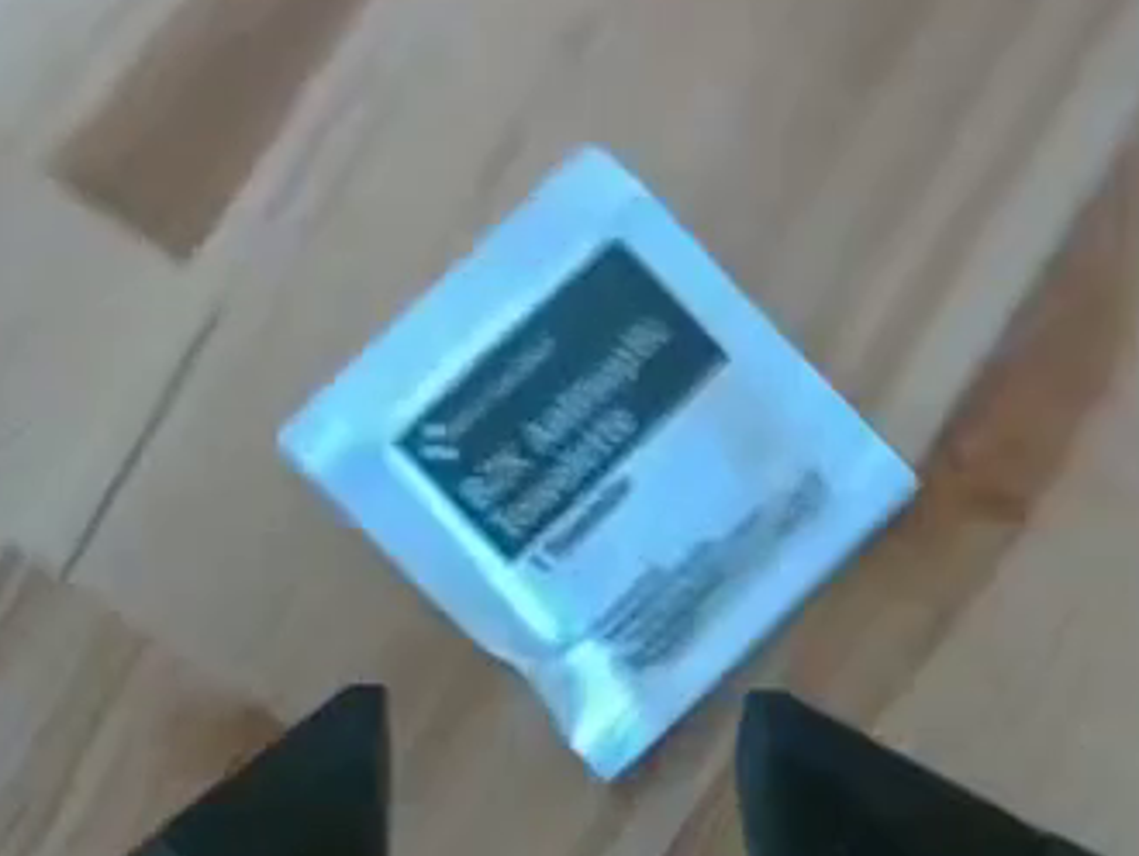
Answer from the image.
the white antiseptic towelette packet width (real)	6 centimetres
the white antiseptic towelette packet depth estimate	13 centimetres
